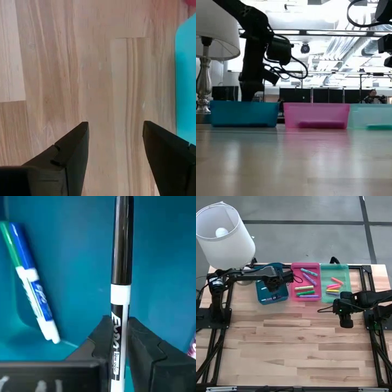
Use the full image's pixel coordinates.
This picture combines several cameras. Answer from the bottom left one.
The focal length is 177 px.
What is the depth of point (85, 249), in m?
0.158
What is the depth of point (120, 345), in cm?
9.9
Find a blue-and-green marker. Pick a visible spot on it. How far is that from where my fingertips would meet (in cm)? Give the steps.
Where the fingertips would meet: pixel (122, 326), depth ≈ 11.0 cm
Blue-and-green marker: pixel (31, 285), depth ≈ 18.1 cm
Forward = object depth - fingertip depth = 18.1 - 11.0 = 7.1 cm
Right of the fingertips ≈ -8.7 cm
Down from the fingertips ≈ -3.0 cm
Distance = √(forward² + right² + down²) = √(7.1² + (-8.7)² + (-3.0)²) = 11.6 cm
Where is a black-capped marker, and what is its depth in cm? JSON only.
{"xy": [120, 256], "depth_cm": 9.1}
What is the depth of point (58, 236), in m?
0.163
